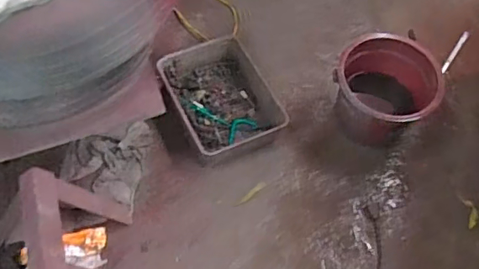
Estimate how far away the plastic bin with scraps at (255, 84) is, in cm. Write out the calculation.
Edges: (200, 43), (249, 151)
Physical span ≈ 35.3 cm
Apparent span = √((249 − 200)² + (151 − 43)²) = 119 px
Focal length ≈ 500 px
Distance from the camera = focal length × physical span / apparent span = 500 × 35.3 / 119 = 148.3 cm
